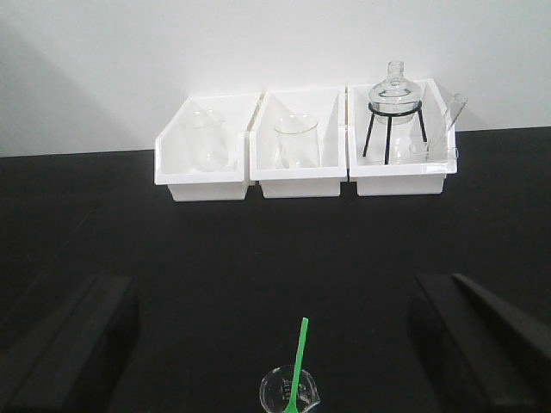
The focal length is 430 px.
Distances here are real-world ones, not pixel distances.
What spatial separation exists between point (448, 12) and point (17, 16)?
2.588 feet

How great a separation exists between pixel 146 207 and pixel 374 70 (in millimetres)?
484

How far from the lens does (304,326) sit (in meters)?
0.385

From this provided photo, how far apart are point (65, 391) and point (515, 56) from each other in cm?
85.9

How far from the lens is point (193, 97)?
86.6cm

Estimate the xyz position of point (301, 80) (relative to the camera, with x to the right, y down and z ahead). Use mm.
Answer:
(52, -214, 820)

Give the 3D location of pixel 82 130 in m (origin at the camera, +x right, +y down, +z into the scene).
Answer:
(-0.424, -0.135, 0.944)

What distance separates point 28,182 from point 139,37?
0.381m

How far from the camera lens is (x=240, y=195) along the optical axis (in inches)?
28.63

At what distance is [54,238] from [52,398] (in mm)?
725

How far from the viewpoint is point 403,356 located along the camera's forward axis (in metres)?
0.451

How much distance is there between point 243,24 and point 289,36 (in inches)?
3.41

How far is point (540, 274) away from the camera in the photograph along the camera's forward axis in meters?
0.519

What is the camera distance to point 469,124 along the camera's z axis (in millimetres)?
831

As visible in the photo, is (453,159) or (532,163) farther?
(532,163)

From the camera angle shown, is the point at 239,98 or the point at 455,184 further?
the point at 239,98

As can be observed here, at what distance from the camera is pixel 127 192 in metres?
0.805

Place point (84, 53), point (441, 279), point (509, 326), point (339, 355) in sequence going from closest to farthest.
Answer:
point (509, 326) → point (441, 279) → point (339, 355) → point (84, 53)

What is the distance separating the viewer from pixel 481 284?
518 millimetres

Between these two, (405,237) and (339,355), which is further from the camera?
(405,237)

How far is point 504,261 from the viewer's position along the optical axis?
0.544 meters

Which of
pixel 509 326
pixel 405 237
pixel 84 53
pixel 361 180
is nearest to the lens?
pixel 509 326

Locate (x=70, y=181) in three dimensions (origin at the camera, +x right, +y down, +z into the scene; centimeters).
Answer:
(-41.5, -1.9, 86.9)
